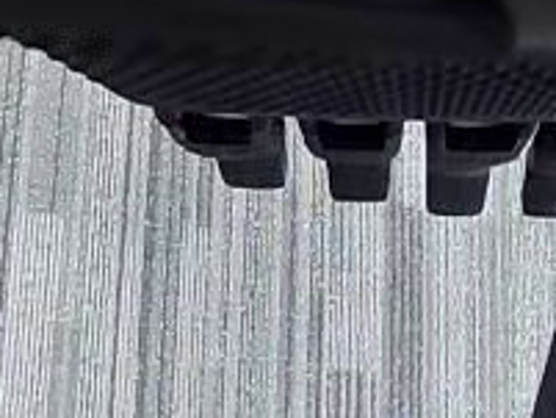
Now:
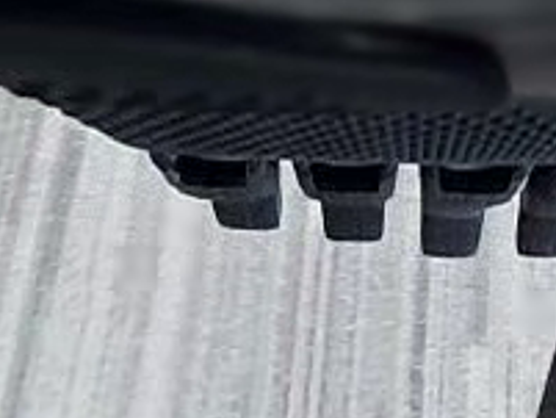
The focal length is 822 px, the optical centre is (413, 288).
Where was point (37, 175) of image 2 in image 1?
out of view
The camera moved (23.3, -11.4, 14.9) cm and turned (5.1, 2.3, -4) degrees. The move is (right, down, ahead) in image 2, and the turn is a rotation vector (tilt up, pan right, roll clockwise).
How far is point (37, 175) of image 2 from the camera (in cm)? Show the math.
Match in image 1: out of view, so can't triangulate
Depth by eye ≈ 60.0 cm
